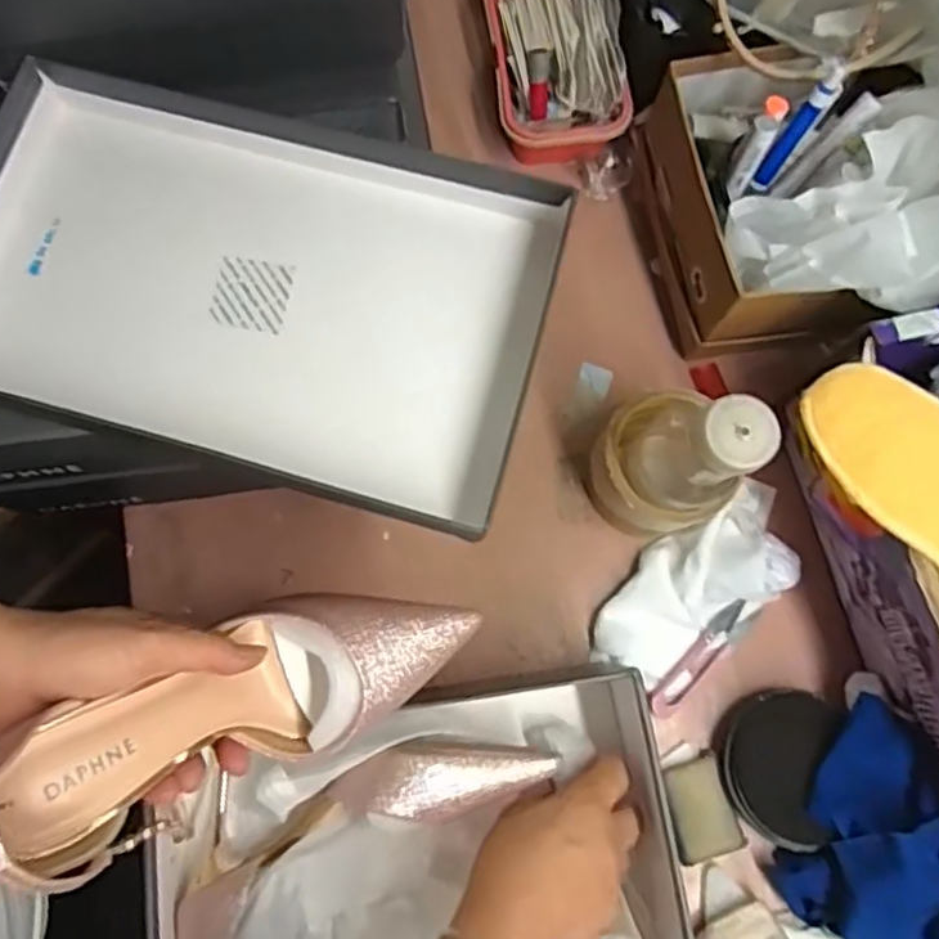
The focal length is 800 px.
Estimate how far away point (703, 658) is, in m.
0.549
